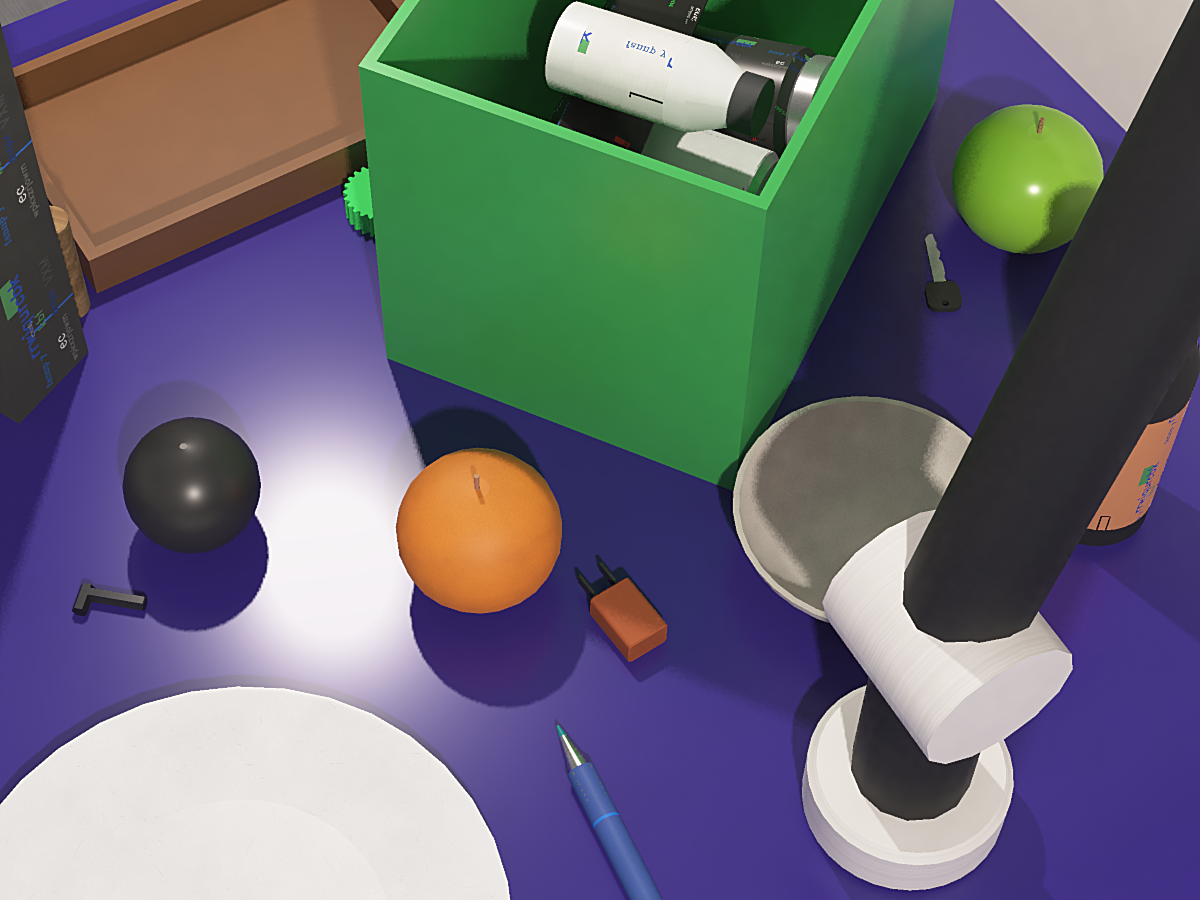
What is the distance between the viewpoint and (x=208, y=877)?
1079 millimetres

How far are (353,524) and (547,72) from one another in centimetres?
24.7

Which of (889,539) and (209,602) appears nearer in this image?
(889,539)

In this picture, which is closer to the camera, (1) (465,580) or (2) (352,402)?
(1) (465,580)

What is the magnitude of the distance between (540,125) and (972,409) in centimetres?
31.5

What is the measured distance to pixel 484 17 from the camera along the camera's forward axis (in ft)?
3.898

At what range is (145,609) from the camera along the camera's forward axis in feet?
3.815

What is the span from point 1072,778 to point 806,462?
20.8 cm

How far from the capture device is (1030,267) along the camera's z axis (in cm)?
129.6

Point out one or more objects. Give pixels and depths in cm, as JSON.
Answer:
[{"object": "hex key", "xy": [105, 598], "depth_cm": 115.9}, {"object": "bottle", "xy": [654, 73], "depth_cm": 115.7}]

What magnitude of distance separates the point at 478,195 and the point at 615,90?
10.6 centimetres

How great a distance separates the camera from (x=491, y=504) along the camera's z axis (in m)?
1.114

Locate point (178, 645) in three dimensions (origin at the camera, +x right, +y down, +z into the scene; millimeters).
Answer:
(-205, 95, 1152)

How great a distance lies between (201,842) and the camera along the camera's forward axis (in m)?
1.088

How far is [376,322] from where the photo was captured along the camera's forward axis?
1267 millimetres

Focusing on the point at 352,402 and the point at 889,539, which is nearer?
the point at 889,539

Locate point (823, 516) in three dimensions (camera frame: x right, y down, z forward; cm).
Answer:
(11.3, 3.4, 119.6)

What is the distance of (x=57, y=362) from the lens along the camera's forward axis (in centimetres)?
122.9
